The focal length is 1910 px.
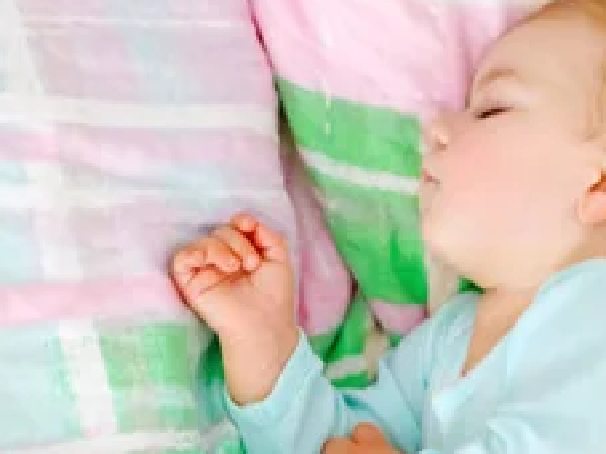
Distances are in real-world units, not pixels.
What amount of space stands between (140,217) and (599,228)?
0.31 meters

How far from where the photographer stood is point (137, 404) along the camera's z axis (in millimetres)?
1240

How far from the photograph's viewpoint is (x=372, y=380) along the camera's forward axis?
1.42 meters

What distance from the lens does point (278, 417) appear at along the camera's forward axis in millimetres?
1304

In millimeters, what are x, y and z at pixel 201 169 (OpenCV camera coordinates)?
(-70, -39, 1310)

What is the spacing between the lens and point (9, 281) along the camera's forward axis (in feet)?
4.03

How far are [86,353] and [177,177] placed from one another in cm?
14

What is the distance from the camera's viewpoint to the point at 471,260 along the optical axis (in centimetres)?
131

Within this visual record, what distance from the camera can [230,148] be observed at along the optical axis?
133 cm

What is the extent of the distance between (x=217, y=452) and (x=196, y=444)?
39 millimetres

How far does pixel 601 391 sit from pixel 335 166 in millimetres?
298

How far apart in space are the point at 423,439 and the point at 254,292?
0.17 meters

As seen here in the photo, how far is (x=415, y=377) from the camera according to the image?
1362 millimetres

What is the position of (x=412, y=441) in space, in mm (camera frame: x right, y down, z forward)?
(79, 155, 1368)

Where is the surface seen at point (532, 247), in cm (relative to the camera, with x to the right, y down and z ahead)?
(16, 1, 130)

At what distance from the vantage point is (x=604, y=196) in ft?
4.20

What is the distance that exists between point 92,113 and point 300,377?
0.76 feet

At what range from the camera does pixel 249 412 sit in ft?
4.28
